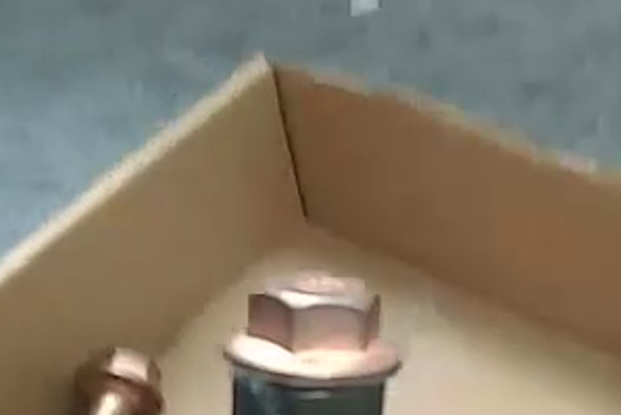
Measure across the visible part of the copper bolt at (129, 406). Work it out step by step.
Actual size ≈ 1.7 cm
Edges: (82, 403), (159, 408)
Size in pixels = √((159 - 82)² + (408 - 403)²) = 77 px
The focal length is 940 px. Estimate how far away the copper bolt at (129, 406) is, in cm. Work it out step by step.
Distance from the camera = focal length · actual size / size in pixels = 940 · 1.7 / 77 = 20.8 cm
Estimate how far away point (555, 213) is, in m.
0.210
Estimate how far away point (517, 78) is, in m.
0.304
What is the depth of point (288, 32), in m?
0.333
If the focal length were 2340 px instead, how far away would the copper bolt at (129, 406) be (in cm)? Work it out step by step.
Distance from the camera = focal length · actual size / size in pixels = 2340 · 1.7 / 77 = 51.7 cm
